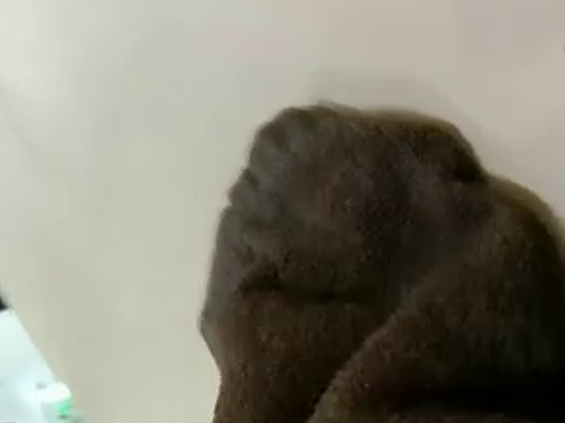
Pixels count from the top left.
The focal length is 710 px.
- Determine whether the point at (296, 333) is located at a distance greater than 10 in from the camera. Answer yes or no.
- No
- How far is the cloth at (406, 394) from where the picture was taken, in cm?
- 14.3 cm
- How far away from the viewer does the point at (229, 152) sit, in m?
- 0.263 m
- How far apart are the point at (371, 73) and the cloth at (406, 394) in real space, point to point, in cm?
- 9.5 cm
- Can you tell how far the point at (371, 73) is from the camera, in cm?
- 20.1 cm
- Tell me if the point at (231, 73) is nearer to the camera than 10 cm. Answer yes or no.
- No
